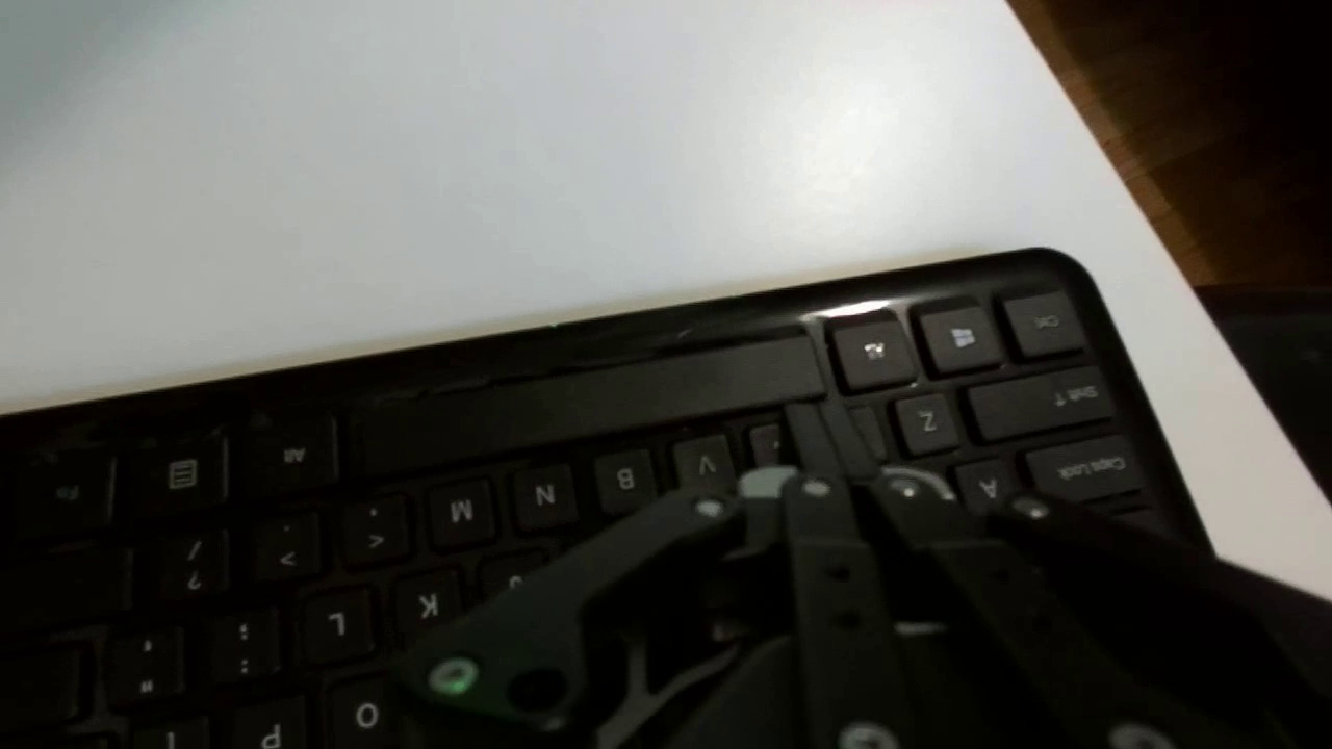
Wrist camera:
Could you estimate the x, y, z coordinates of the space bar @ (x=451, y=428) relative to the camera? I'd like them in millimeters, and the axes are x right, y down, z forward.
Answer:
(-52, 12, 179)
